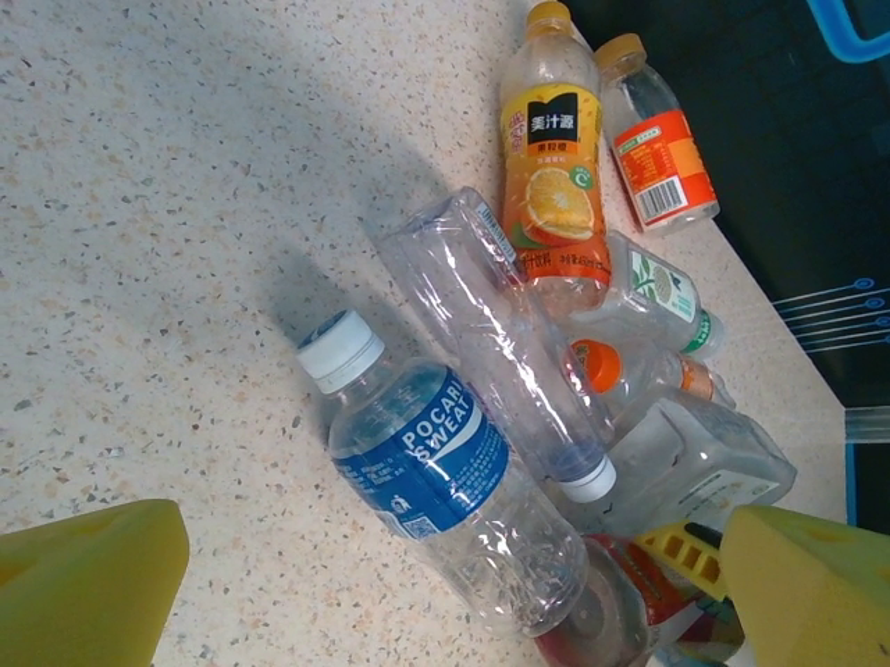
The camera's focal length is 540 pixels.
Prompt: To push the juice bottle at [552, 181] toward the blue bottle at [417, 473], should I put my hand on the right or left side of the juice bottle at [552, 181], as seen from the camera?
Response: right

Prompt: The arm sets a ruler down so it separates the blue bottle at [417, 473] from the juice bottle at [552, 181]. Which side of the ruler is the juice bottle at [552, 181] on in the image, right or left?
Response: right

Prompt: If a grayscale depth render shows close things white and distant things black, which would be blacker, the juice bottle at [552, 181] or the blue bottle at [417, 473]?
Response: the juice bottle

